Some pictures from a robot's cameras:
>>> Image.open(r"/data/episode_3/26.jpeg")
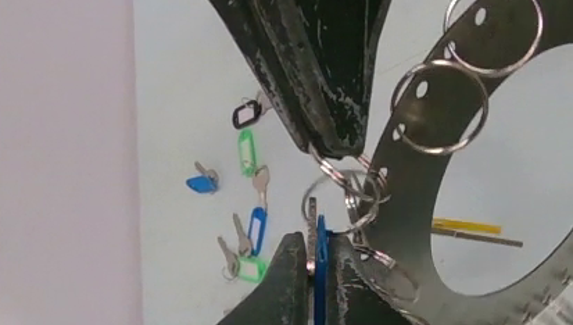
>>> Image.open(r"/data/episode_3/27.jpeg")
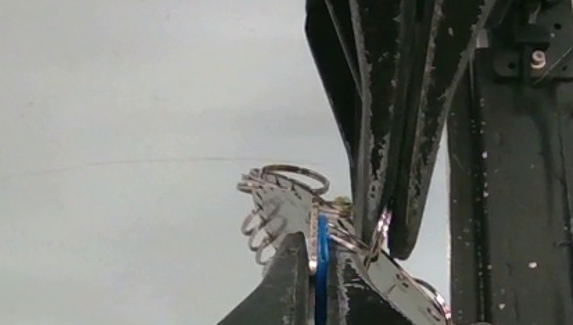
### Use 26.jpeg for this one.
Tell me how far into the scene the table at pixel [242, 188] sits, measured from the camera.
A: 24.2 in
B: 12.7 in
A

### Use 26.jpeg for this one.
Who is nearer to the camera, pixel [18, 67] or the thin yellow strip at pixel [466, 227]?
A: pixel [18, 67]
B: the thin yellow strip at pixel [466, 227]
B

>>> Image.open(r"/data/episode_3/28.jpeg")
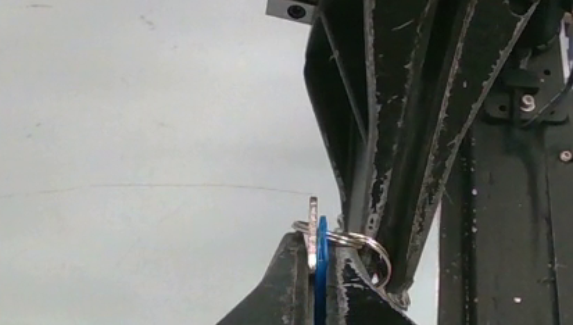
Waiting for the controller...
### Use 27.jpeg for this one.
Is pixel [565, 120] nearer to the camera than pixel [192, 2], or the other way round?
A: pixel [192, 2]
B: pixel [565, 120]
B

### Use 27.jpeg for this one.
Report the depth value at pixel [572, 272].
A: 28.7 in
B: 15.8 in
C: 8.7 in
B

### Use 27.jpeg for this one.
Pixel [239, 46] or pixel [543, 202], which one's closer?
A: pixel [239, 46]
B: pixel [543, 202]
B

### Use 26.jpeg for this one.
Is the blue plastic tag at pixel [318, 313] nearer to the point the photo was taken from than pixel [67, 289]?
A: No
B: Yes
B

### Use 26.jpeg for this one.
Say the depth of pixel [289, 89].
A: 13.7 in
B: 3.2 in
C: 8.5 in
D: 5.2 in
D

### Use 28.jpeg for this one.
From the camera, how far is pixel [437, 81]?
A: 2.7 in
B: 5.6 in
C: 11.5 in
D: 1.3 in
B

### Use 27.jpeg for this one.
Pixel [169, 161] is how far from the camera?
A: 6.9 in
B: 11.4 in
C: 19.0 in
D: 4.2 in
C

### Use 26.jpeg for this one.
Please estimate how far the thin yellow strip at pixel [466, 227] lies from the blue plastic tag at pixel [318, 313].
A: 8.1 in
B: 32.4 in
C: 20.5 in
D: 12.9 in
D

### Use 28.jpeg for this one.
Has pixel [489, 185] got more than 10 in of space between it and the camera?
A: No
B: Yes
B

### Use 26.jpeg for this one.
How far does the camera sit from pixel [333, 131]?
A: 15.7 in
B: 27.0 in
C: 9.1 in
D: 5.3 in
D

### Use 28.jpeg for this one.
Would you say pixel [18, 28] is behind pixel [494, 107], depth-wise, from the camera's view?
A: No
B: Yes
B

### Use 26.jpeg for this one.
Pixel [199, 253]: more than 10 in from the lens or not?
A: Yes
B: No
A

